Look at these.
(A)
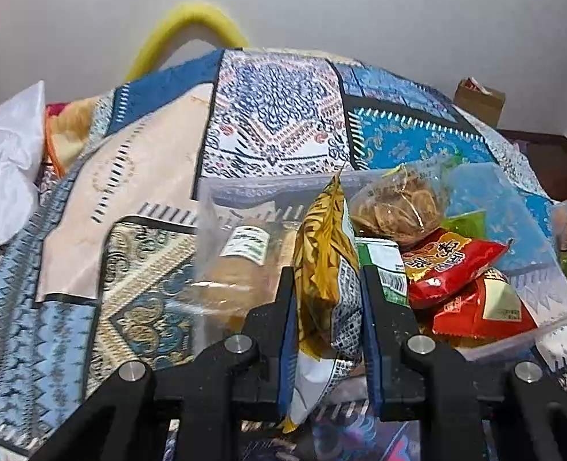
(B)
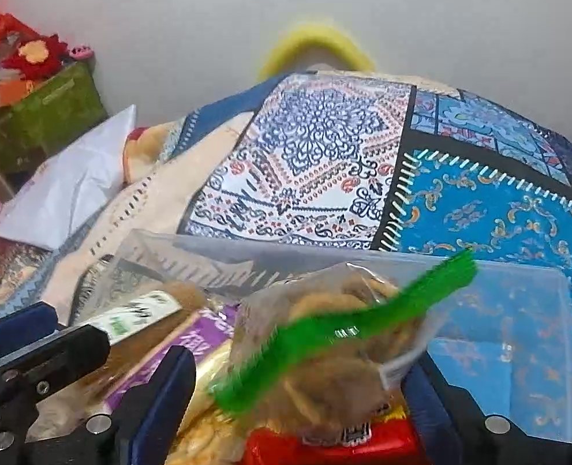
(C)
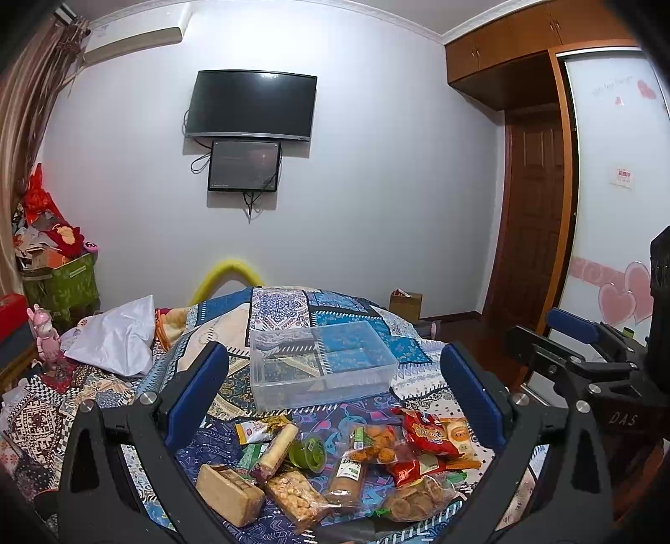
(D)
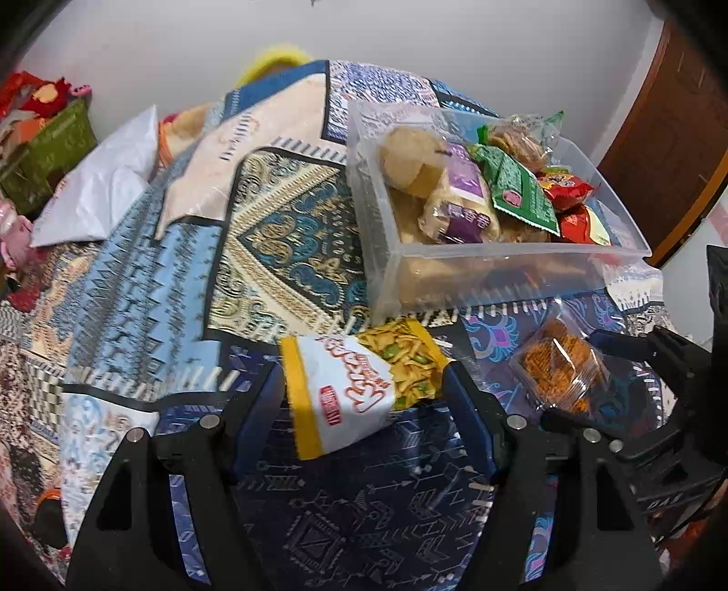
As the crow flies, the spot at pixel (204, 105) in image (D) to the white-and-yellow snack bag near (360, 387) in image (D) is 61cm.
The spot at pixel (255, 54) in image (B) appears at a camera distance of 115cm.
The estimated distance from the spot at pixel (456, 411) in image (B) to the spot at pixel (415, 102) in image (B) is 36cm.
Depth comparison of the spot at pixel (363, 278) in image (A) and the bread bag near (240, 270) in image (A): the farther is the bread bag near (240, 270) in image (A).
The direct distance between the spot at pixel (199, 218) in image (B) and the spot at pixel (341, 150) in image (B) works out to 14cm.
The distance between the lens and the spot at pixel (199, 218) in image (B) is 31cm.
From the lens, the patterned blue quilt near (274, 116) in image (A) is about 40cm away.
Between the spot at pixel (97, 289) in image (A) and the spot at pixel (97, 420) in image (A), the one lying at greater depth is the spot at pixel (97, 289) in image (A).
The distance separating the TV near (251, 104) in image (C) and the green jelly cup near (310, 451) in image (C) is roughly 153cm.
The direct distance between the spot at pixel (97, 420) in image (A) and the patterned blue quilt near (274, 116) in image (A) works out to 38cm.
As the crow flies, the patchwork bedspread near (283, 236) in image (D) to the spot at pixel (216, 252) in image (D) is 5cm.
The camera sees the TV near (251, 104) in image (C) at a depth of 117cm.
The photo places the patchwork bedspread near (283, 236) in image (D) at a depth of 21cm.
